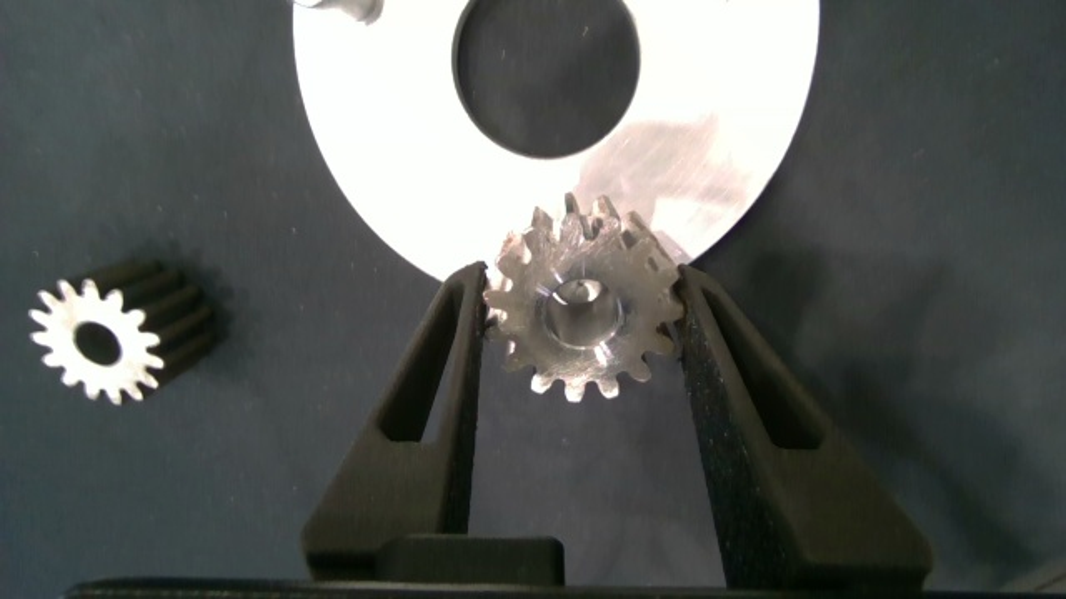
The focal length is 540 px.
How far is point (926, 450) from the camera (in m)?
0.179
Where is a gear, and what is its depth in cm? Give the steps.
Position in the image: (583, 301)
Opposite edges: (517, 369), (652, 233)
Span in pixels = √((652 - 517)² + (369 - 233)²) = 192 px
Actual span ≈ 4.0 cm
Depth = focal length × actual span / span in pixels = 540 × 4.0 / 192 = 11.2 cm
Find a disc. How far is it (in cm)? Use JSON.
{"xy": [442, 190], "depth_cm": 15.6}
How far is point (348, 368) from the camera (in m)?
0.186
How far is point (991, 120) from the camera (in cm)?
14.5
